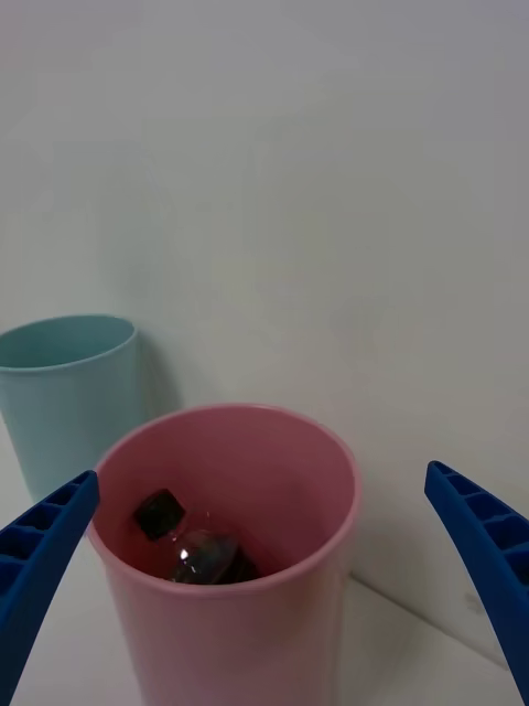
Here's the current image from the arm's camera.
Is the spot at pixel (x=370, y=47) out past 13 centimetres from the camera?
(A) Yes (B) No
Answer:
(A)
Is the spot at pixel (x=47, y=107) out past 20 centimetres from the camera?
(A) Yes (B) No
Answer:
(A)
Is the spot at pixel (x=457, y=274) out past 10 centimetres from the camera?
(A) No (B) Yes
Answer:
(B)
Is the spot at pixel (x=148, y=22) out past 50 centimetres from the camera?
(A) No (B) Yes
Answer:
(A)
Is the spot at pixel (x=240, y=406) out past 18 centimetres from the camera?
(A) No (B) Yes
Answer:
(B)
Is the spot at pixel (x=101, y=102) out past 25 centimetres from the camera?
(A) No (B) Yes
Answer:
(B)
